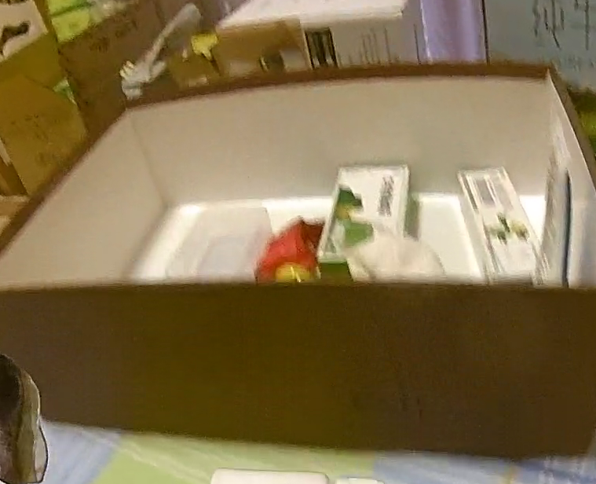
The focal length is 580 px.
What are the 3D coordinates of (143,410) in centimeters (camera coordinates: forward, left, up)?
(31.9, 8.9, -9.4)

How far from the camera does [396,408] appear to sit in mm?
269

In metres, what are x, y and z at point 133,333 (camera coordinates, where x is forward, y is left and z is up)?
(0.276, 0.080, -0.043)

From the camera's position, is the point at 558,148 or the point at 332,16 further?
the point at 332,16

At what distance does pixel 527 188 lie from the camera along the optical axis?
17.63 inches

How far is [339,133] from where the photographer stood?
0.460 meters

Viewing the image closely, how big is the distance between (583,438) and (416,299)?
0.123 metres

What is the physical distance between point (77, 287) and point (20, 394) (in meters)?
0.098

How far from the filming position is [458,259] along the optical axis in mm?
408

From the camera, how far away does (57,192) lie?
0.393 metres

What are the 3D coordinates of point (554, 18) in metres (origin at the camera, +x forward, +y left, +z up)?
(0.435, -0.208, 0.197)

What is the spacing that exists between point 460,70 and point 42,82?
37.56 inches

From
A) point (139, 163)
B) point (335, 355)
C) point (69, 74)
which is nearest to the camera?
point (335, 355)

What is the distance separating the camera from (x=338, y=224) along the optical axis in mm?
414

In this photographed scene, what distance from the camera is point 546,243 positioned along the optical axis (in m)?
0.289

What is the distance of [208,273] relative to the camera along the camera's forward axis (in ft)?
1.477

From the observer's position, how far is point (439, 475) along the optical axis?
0.277 meters

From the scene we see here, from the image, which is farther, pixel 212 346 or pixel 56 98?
pixel 56 98

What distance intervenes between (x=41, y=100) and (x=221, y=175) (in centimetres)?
80.3

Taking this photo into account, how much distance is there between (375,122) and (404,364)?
247 millimetres

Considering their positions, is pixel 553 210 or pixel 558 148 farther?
pixel 558 148

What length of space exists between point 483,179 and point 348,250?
133 millimetres

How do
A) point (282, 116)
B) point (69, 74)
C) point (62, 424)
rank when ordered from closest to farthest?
point (62, 424), point (282, 116), point (69, 74)
